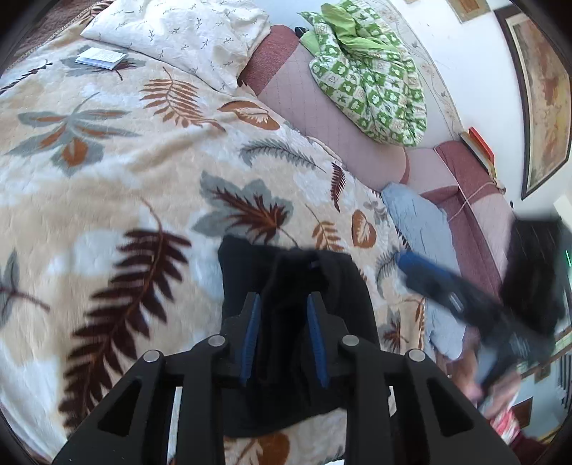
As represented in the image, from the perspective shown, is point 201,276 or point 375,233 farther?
point 375,233

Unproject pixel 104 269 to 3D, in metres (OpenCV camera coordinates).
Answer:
(-0.134, 0.021, 0.121)

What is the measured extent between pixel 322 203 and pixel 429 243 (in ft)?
1.471

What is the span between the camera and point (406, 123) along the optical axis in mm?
511

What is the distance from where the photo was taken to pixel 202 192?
233mm

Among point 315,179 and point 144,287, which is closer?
point 144,287

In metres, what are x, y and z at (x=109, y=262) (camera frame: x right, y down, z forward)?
(-0.132, 0.017, 0.126)

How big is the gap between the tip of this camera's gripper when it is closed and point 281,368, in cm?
6.7

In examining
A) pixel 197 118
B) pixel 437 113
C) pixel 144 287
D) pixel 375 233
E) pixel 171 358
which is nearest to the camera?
pixel 171 358

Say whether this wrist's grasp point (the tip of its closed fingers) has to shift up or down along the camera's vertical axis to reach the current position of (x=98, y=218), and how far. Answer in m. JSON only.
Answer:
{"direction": "up", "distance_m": 0.052}

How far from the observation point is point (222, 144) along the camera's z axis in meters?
0.298

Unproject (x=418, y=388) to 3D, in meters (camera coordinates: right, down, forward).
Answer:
(0.043, 0.048, 0.049)

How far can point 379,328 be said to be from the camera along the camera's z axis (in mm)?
367

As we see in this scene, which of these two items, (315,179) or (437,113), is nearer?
(315,179)

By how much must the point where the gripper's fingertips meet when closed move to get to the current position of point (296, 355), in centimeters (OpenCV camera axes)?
(0.9, 5.5, 2.5)

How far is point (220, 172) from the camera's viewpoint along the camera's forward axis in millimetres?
267

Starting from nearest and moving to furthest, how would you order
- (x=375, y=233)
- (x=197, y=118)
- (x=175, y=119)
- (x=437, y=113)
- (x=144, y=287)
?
1. (x=144, y=287)
2. (x=175, y=119)
3. (x=197, y=118)
4. (x=375, y=233)
5. (x=437, y=113)

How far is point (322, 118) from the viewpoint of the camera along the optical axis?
557 mm

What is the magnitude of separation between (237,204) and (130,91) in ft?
0.796

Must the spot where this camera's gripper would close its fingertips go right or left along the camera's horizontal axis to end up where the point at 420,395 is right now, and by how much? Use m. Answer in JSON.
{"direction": "right", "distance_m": 0.043}

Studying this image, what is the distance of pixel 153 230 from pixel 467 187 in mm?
1150

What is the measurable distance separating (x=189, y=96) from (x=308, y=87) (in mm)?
338

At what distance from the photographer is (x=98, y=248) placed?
12.2cm

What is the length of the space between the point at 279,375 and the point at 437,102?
3.954ft

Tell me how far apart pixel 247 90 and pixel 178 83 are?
218 millimetres

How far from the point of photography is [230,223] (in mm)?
243

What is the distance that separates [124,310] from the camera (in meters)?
0.121
